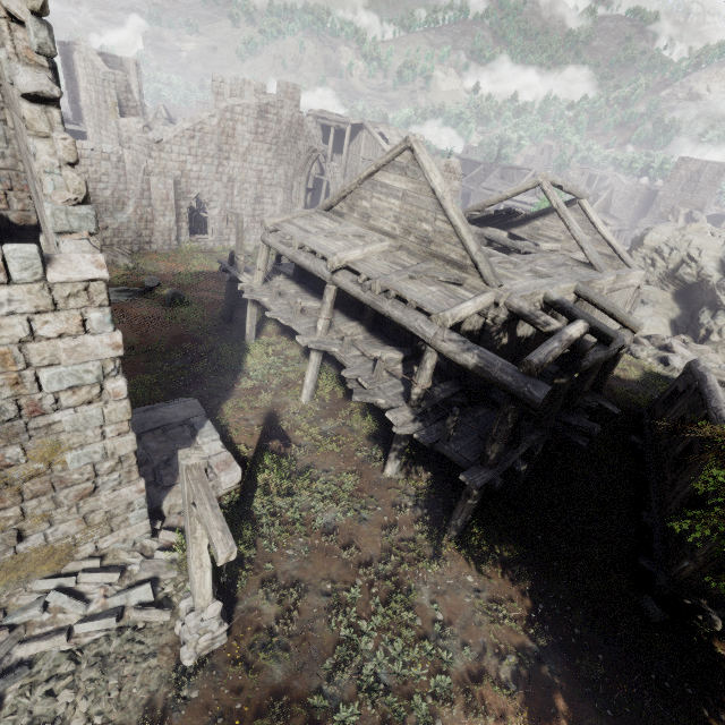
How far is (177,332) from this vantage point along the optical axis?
16.2 metres

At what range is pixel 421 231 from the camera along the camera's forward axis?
1151 cm

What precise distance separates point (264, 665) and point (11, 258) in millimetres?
7654

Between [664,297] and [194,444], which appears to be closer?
[194,444]

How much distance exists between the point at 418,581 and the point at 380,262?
8.77 metres

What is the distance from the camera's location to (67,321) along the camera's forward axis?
5.09 meters

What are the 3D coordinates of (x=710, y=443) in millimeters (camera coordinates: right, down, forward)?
(9294, 2161, 9672)

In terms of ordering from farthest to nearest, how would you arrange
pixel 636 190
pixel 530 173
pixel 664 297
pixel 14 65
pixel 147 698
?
pixel 636 190, pixel 530 173, pixel 664 297, pixel 147 698, pixel 14 65

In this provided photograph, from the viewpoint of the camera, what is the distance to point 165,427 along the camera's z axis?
10500 millimetres

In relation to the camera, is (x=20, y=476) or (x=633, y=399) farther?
(x=633, y=399)

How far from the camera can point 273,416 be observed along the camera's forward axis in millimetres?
12664

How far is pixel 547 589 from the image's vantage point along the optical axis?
8727 millimetres

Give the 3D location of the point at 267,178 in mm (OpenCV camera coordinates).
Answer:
(-7449, -14496, 28547)

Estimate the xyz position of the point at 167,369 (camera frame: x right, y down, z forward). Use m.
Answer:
(-7.57, 0.29, 14.05)

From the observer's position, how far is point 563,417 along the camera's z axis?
10.6 m

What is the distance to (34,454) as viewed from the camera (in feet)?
18.7

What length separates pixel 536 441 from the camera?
9.60m

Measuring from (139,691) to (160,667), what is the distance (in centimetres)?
38

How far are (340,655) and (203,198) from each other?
2813cm

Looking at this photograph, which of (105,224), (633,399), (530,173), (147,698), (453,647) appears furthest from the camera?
(530,173)

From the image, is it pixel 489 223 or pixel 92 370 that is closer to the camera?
pixel 92 370

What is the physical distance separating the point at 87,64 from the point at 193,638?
39227mm

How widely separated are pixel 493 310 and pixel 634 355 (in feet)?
52.8
